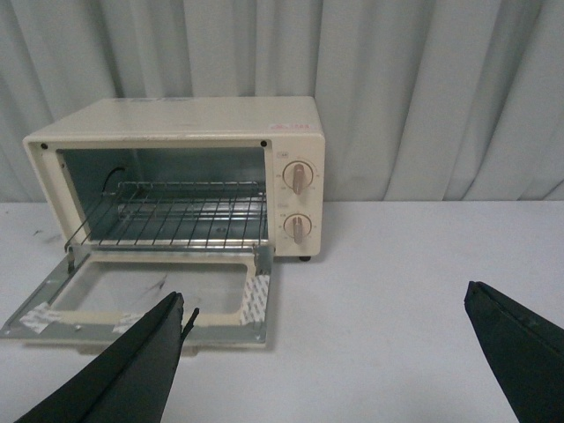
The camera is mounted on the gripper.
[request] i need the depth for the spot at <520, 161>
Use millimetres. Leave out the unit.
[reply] 597
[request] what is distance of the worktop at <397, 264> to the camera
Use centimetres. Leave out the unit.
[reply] 54.4
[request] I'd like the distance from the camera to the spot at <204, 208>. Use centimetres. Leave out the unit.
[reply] 57.1
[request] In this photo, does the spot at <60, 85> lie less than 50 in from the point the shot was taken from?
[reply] yes
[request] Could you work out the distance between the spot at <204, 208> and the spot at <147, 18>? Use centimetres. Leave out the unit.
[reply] 28.4
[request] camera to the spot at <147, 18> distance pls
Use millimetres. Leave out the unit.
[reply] 487
